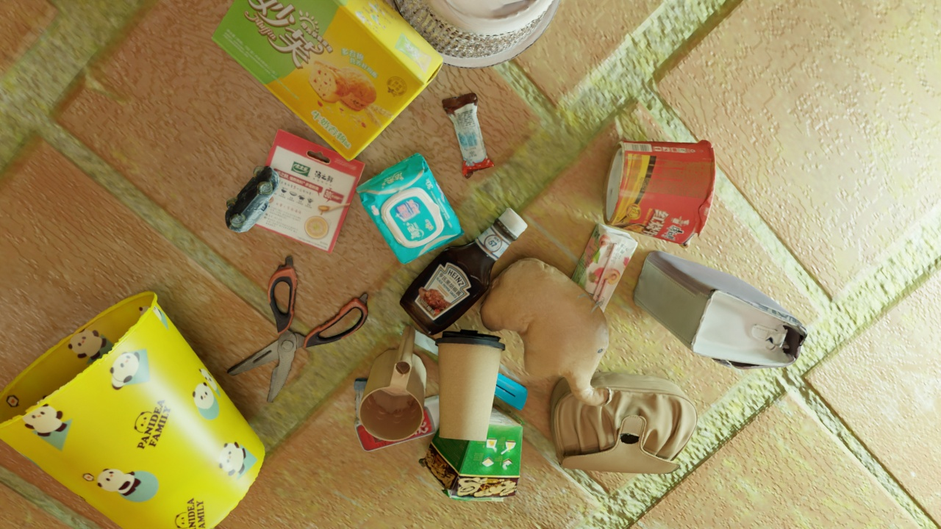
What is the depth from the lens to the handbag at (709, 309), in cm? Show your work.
Edges: (637, 283), (802, 346)
Physical span across the view ≈ 22.8 cm
Span in pixels = √((802 - 637)² + (346 - 283)²) = 177 px
Focal length ≈ 670 px
Depth = focal length × physical span / span in pixels = 670 × 22.8 / 177 = 86.3 cm
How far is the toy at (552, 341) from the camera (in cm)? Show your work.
Edges: (498, 274), (609, 396)
Physical span across the view ≈ 21.8 cm
Span in pixels = √((609 - 498)² + (396 - 274)²) = 165 px
Depth = focal length × physical span / span in pixels = 670 × 21.8 / 165 = 88.5 cm
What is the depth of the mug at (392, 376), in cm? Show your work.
Edges: (406, 326), (398, 441)
Physical span across the view ≈ 15.5 cm
Span in pixels = √((406 - 398)² + (441 - 326)²) = 115 px
Depth = focal length × physical span / span in pixels = 670 × 15.5 / 115 = 90.3 cm
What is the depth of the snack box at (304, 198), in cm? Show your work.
Edges: (322, 146), (287, 237)
Physical span across the view ≈ 12.2 cm
Span in pixels = √((322 - 287)² + (237 - 146)²) = 97 px
Depth = focal length × physical span / span in pixels = 670 × 12.2 / 97 = 84.3 cm
